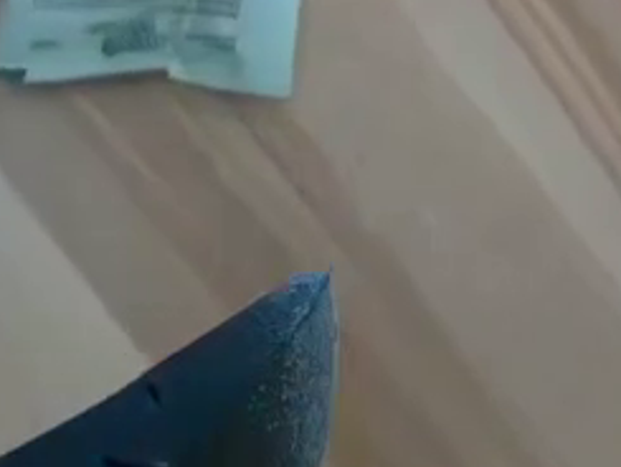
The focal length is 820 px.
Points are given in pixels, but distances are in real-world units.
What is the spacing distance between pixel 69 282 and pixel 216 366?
102mm

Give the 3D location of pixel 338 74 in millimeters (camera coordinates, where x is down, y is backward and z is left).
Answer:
(-35, -180, -7)

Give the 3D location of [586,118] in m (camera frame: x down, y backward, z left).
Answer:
(-0.026, -0.179, -0.063)

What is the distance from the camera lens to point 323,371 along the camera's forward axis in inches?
4.02

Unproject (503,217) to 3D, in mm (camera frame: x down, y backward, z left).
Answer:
(-4, -178, -43)

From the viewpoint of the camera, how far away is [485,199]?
0.178m

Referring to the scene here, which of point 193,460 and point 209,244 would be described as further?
point 209,244

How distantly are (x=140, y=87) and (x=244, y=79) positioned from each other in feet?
0.070

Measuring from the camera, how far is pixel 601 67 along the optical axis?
0.180 meters

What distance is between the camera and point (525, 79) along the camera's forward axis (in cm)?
18.0

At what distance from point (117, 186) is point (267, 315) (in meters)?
0.092

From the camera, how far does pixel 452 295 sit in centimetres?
17.7

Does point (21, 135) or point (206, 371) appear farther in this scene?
point (21, 135)

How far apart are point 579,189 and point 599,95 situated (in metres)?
0.023

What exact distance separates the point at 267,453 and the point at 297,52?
0.115 m

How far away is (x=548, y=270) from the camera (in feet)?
0.581

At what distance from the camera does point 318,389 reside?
0.099 meters

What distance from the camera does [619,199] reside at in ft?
0.584

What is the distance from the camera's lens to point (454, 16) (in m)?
0.181

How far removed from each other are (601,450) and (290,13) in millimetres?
117

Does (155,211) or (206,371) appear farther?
(155,211)
